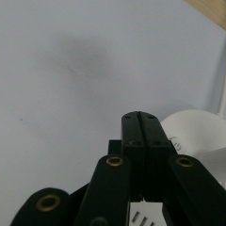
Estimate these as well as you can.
**Camera distance of the point at column 186, row 117? Tell me briefly.**
The point at column 186, row 117 sits 17.6 cm from the camera.

**Camera distance of the point at column 154, row 103? Tell me briefly.**
The point at column 154, row 103 sits 20.7 cm from the camera.

**Camera distance of the point at column 90, row 116? Tell me briefly.**
The point at column 90, row 116 sits 19.1 cm from the camera.

**Camera distance of the point at column 31, row 89? Tell me briefly.**
The point at column 31, row 89 sits 19.0 cm from the camera.

**Camera distance of the point at column 57, row 178? Tell me briefly.**
The point at column 57, row 178 sits 16.8 cm from the camera.

